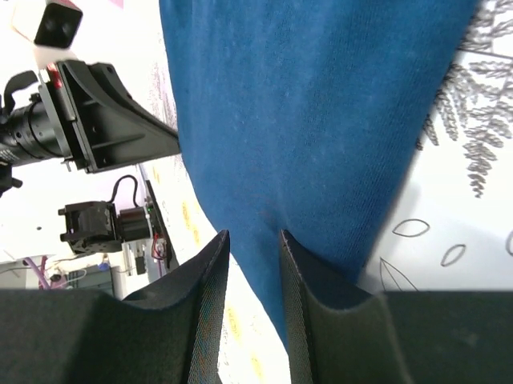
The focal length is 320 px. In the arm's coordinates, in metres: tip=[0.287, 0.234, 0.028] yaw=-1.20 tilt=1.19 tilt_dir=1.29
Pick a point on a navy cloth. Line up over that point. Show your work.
Navy cloth: pixel (303, 96)
Spot straight below the gripper: (270, 232)
Error right in the picture: about 0.032 m
Error up in the picture: about 0.063 m
Picture right, in the arm's axes = (cos(yaw), sin(yaw)) = (cos(-1.20), sin(-1.20)) = (0.362, -0.932)
Picture up, in the arm's axes = (-sin(yaw), cos(yaw)) = (0.932, 0.362)
Move = error right * picture right + error up * picture up = 0.032 * (0.362, -0.932) + 0.063 * (0.932, 0.362) = (0.070, -0.007) m
Target = tip + move = (0.287, 0.234) + (0.070, -0.007) = (0.357, 0.227) m
Length of the move = sqrt(0.070^2 + (-0.007)^2) = 0.070 m
Lined up before the move (within 0.02 m)? 0.070 >= 0.02, so no
